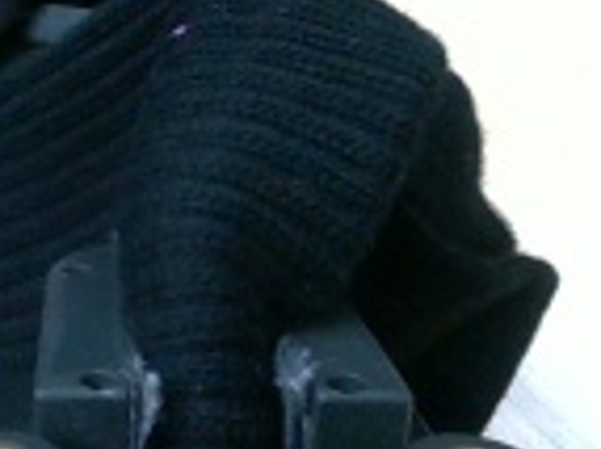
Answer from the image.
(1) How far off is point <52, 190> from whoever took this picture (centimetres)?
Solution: approximately 12 cm
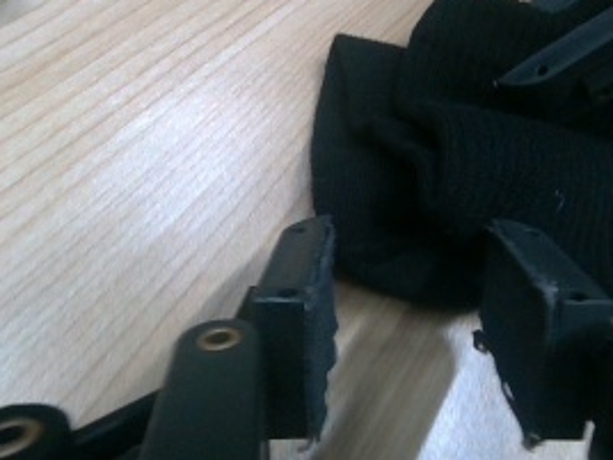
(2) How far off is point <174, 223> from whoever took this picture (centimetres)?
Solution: approximately 11 cm
